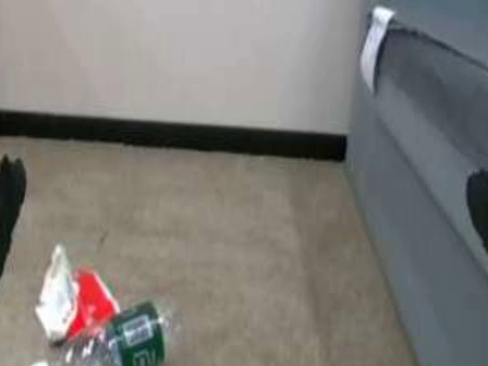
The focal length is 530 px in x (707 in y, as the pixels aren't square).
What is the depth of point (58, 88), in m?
1.238
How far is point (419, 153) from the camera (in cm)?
64.2
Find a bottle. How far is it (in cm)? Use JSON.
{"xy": [112, 355], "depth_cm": 60.8}
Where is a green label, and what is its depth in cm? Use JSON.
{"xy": [138, 330], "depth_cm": 61.6}
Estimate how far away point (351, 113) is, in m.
1.183
